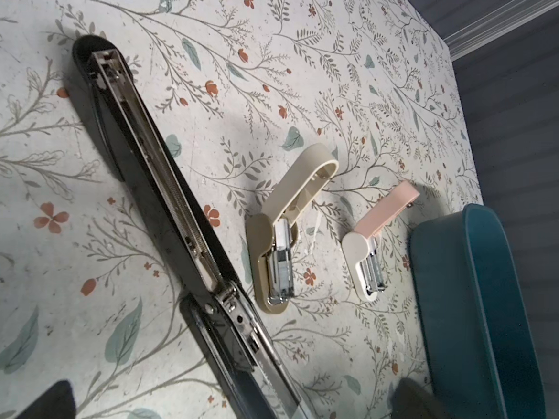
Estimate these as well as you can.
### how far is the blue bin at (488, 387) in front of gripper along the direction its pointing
140 mm or so.

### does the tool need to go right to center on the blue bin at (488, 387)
Yes.

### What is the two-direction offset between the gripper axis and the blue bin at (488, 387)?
Move the gripper 245 mm right and 188 mm down.

